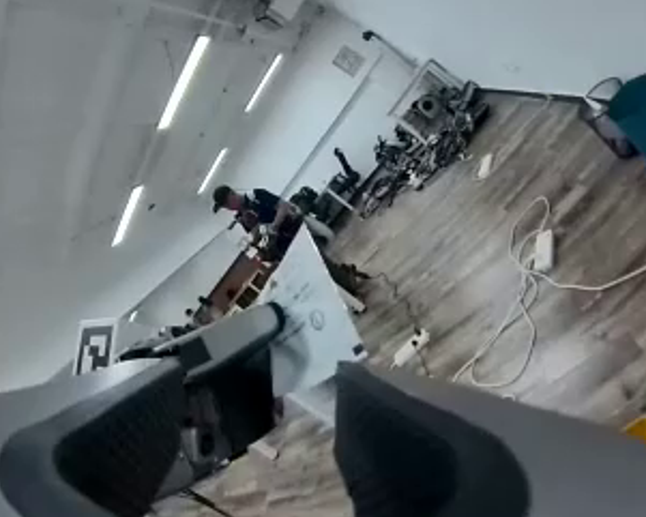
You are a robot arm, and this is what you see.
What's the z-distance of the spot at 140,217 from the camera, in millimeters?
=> 5549 mm
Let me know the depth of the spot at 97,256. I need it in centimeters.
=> 494.5 cm
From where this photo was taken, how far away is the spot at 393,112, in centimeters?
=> 489.0 cm
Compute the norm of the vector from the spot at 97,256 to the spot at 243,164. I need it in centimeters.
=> 340.5 cm
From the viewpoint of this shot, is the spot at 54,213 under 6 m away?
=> Yes
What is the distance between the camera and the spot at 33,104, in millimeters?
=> 2227 mm
